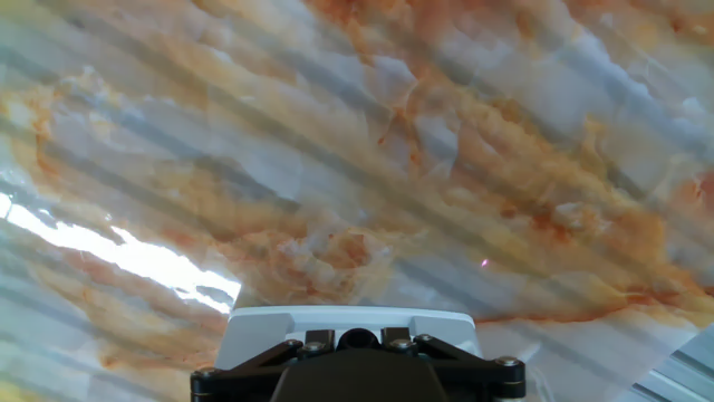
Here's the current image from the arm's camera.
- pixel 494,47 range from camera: 269 mm
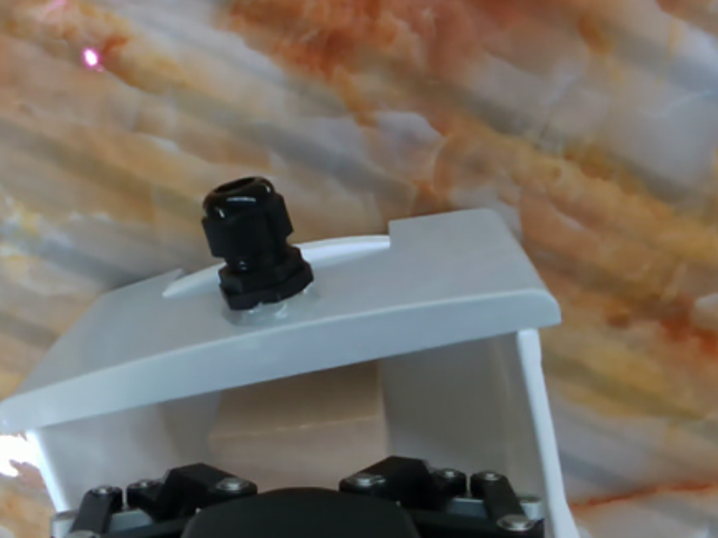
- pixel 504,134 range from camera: 283 mm
